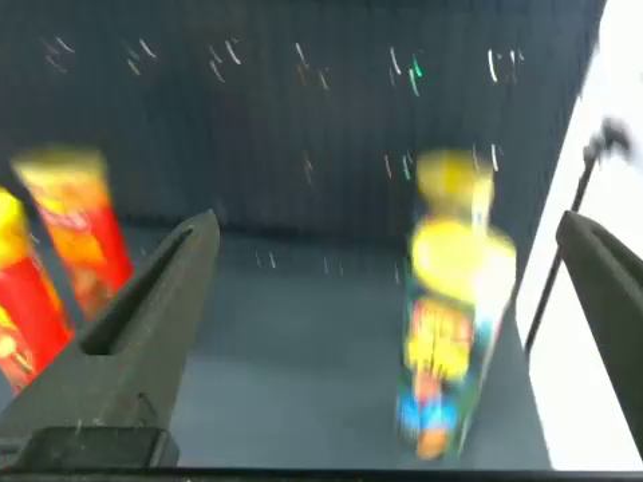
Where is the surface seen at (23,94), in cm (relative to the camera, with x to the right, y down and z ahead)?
(-38.7, -19.2, 59.4)

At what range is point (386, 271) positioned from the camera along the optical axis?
0.612m

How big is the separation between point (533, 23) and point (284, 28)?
0.881ft

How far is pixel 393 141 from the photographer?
21.33 inches

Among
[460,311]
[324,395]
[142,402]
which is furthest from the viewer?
[324,395]

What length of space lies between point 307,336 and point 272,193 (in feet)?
0.687

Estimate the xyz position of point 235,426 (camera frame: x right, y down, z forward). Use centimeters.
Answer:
(-8.3, 17.9, 42.7)

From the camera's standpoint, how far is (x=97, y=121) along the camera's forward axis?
0.597 m

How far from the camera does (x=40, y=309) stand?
0.394 meters

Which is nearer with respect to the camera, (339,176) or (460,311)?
(460,311)

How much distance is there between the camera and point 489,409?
1.403ft

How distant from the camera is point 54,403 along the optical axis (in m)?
0.070

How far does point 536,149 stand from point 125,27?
1.664 ft

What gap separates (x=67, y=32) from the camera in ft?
1.765

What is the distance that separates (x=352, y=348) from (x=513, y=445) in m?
0.189

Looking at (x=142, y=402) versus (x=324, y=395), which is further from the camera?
(x=324, y=395)

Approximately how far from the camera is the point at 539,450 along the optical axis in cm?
39.1

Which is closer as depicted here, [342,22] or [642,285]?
[642,285]

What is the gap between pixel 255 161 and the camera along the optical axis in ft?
1.937

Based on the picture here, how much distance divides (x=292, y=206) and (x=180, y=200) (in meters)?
0.164

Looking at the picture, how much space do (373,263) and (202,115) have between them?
0.301 metres

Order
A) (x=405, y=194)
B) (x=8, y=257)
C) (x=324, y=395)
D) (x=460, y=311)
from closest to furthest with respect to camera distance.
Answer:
1. (x=460, y=311)
2. (x=8, y=257)
3. (x=324, y=395)
4. (x=405, y=194)

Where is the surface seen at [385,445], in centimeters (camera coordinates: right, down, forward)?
(5.9, 19.0, 40.4)
